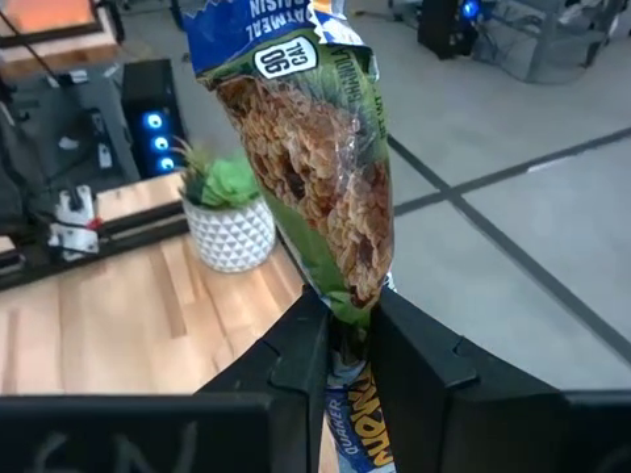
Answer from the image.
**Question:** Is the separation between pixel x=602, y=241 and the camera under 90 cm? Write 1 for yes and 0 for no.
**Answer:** 0

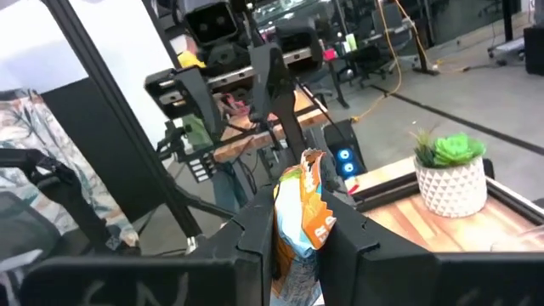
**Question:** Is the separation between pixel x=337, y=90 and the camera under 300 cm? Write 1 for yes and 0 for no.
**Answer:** 0

